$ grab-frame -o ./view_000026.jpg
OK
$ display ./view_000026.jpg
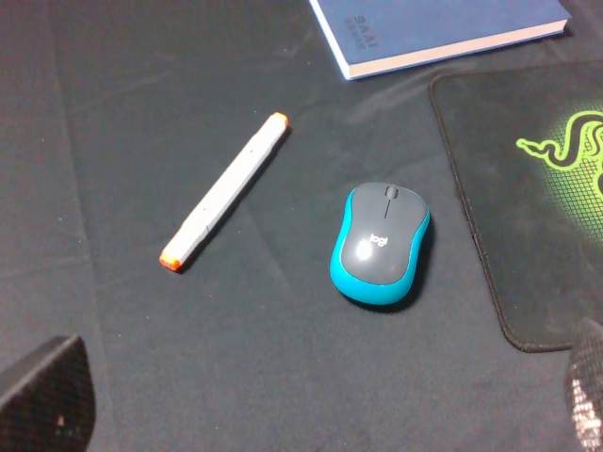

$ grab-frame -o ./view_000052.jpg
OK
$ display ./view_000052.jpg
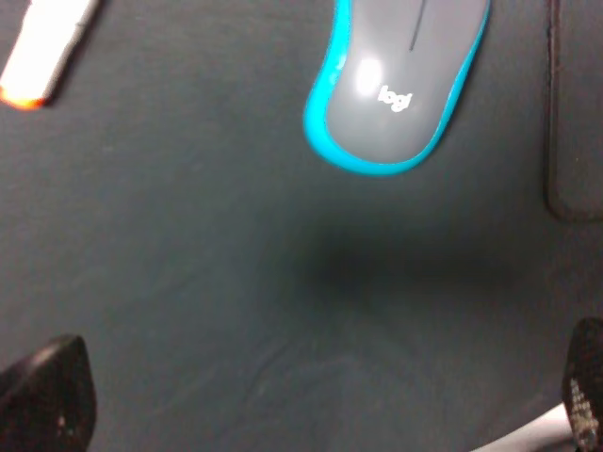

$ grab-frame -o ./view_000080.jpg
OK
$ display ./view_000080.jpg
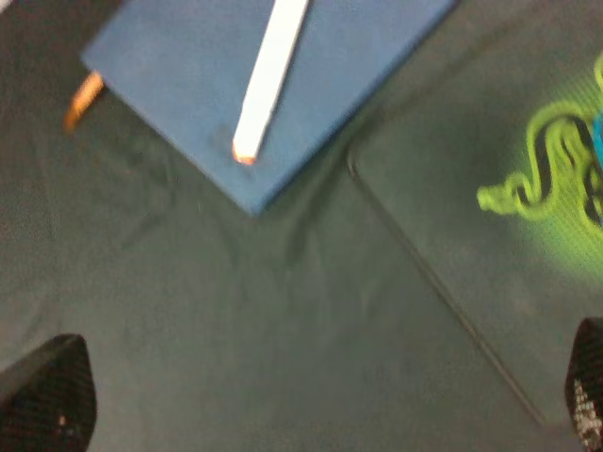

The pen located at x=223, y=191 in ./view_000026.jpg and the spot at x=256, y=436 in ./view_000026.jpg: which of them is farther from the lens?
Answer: the pen located at x=223, y=191 in ./view_000026.jpg
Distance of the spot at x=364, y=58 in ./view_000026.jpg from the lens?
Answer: about 48.6 cm
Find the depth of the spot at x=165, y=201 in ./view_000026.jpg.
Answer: about 42.5 cm
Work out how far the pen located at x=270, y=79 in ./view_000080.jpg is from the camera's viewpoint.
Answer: about 36.6 cm
